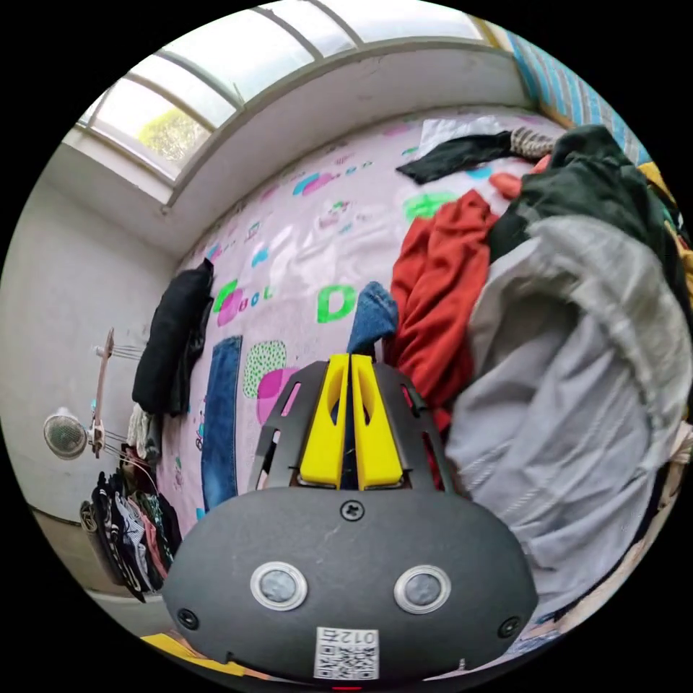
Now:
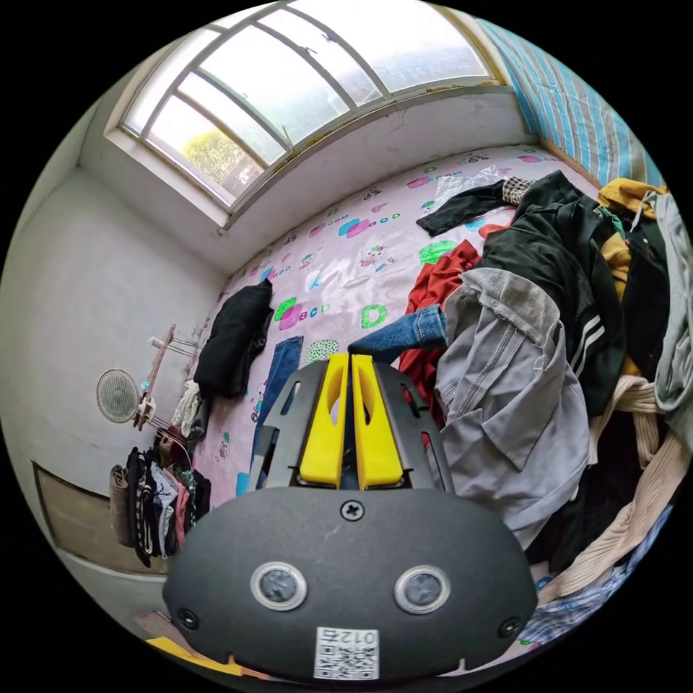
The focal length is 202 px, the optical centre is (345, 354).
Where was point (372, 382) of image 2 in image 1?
moved
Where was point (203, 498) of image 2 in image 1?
[172, 529]
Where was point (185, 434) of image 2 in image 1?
[142, 456]
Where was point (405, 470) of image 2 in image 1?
on the gripper
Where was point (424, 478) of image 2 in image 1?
on the gripper
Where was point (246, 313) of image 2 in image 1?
[179, 307]
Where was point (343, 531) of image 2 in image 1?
on the gripper
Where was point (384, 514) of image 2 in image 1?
on the gripper
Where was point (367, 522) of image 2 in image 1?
on the gripper
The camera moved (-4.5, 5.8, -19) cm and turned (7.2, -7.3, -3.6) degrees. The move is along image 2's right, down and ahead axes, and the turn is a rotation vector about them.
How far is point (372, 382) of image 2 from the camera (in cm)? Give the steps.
In image 1: it moved, so can't triangulate
Estimated depth ≈ 9.6 cm
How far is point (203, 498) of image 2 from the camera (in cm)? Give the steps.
In image 1: (172, 529)
Lens distortion: too large to triangulate
Estimated depth ≈ 59.3 cm
